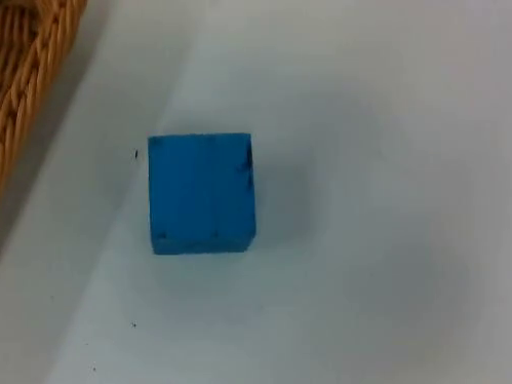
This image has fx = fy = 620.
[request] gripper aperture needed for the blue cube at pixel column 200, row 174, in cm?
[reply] My estimate is 4.8cm.
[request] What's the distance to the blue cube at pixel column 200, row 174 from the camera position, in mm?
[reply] Looks like 289mm.
